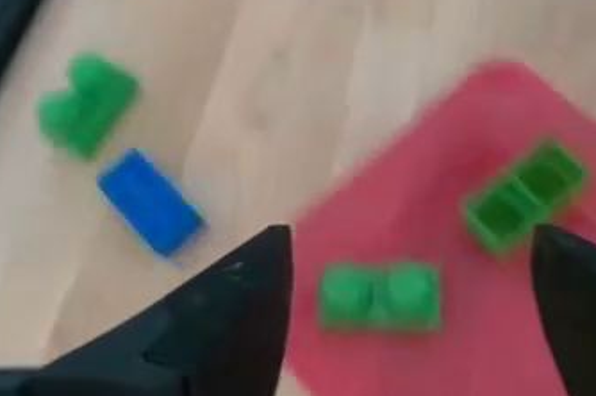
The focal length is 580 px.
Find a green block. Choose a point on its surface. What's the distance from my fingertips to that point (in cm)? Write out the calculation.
Where the fingertips would meet: at (411, 261), depth ≈ 11.0 cm
Green block: at (380, 297), depth ≈ 28.5 cm
Forward = object depth − fingertip depth = 28.5 − 11.0 = 17.5 cm
Right of the fingertips ≈ 0.1 cm
Down from the fingertips ≈ 4.8 cm
Total distance = √(forward² + right² + down²) = √(17.5² + 0.1² + 4.8²) = 18.1 cm
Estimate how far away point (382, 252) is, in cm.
32.5
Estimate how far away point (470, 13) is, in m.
0.39
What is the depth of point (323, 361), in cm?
30.2
